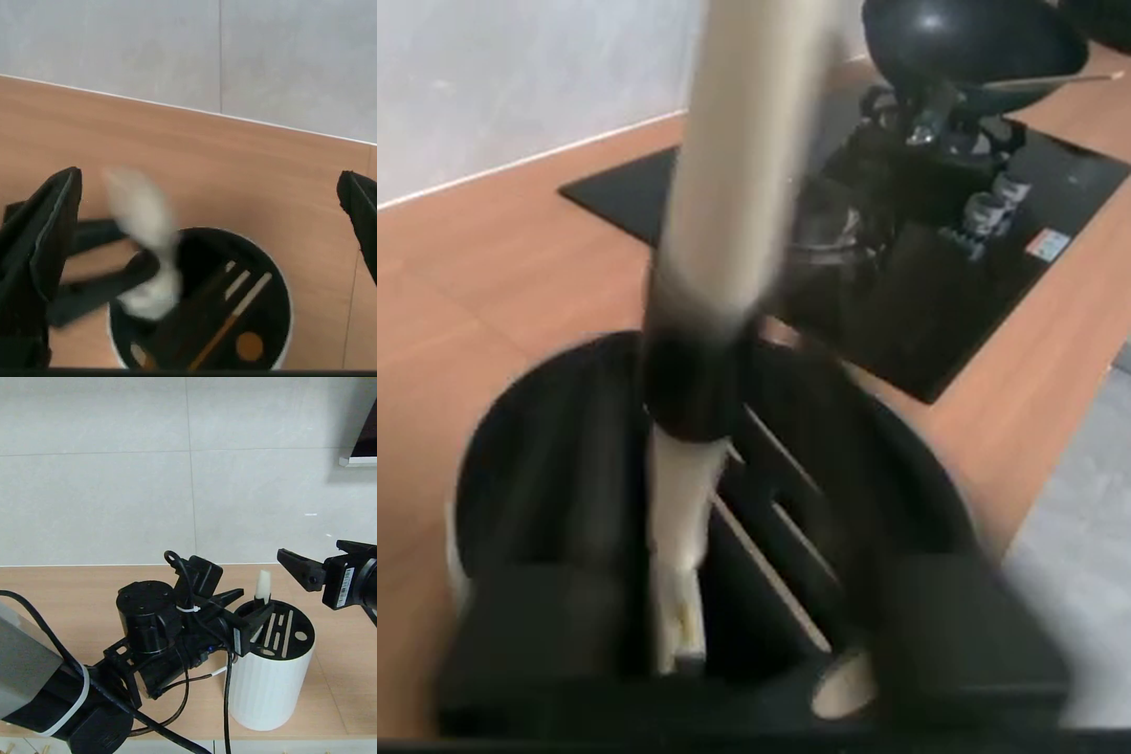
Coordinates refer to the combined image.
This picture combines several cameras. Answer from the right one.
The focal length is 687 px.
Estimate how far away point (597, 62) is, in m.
0.74
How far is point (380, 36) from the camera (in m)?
0.57
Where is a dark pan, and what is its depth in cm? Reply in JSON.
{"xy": [972, 43], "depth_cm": 89.3}
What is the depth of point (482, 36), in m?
0.64
